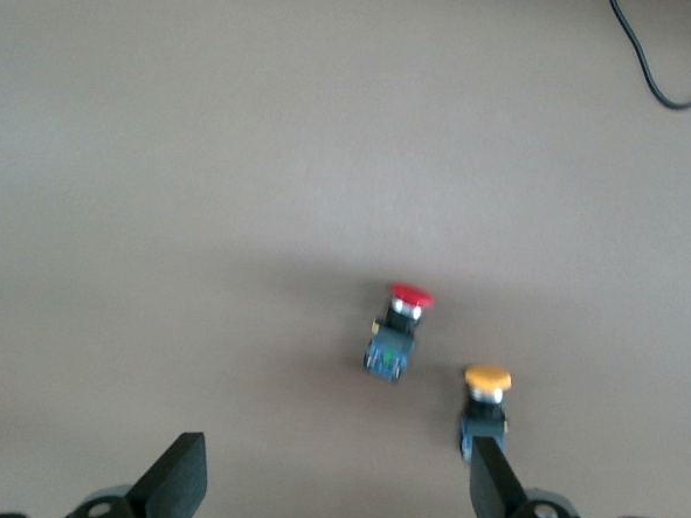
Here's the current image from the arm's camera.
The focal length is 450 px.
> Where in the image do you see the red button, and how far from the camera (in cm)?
(395, 327), 38.5 cm
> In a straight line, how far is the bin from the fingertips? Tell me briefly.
This photo doesn't show any bin.
